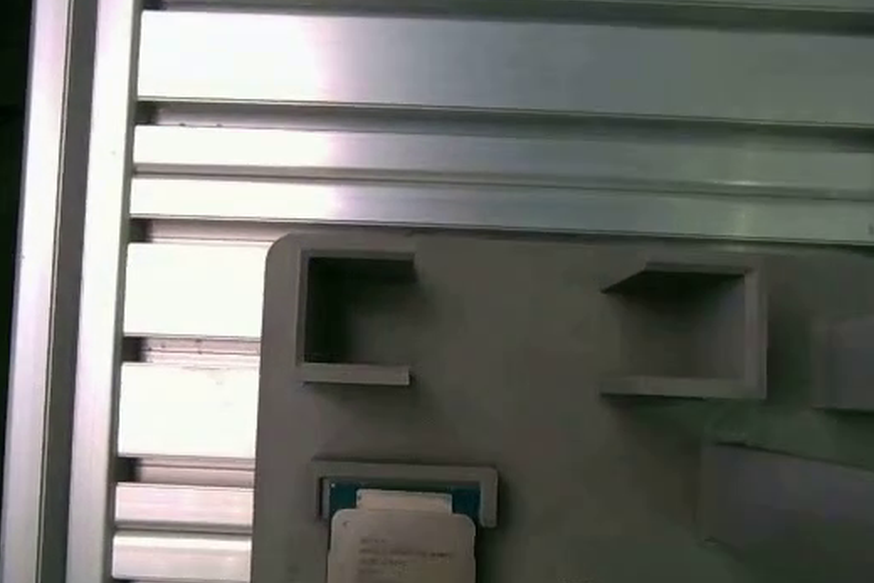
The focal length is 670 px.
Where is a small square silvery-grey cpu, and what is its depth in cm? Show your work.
Position in the image: (400, 556)
Edges: (328, 574), (474, 574)
Apparent span = 474 − 328 = 146 px
True span ≈ 4.3 cm
Distance from the camera = focal length × true span ÷ apparent span = 670 × 4.3 ÷ 146 = 19.7 cm
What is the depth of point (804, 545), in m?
0.160
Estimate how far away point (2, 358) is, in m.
1.069
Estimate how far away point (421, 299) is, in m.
0.215
